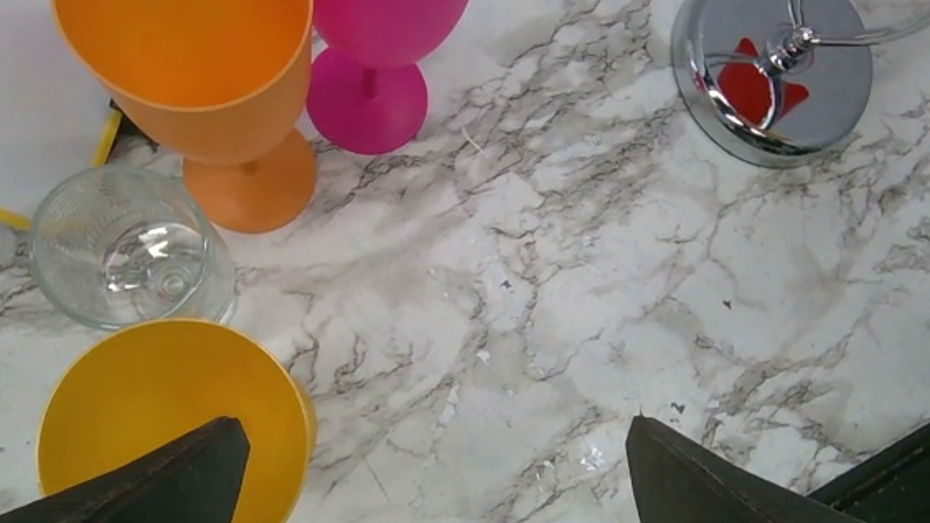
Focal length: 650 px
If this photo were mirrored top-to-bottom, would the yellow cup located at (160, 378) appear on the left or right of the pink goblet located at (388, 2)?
left
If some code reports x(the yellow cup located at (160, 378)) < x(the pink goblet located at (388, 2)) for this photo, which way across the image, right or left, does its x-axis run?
right
